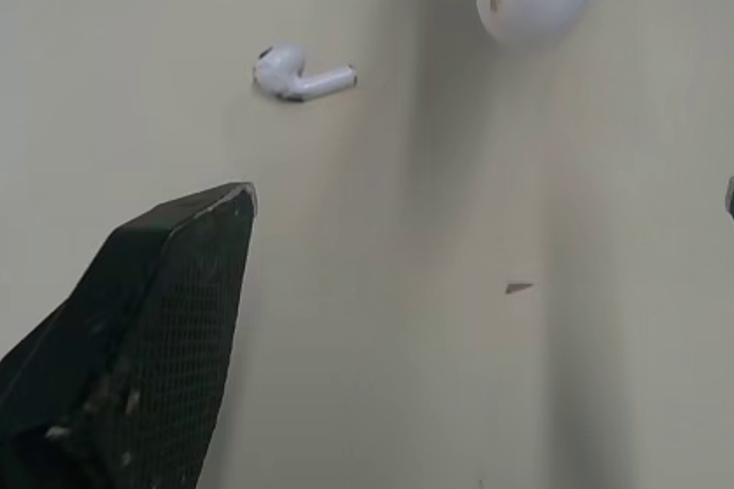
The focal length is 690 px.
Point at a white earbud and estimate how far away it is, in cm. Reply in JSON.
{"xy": [279, 65], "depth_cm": 20.0}
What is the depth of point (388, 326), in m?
0.158
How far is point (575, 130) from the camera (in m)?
0.193
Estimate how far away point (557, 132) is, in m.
0.193
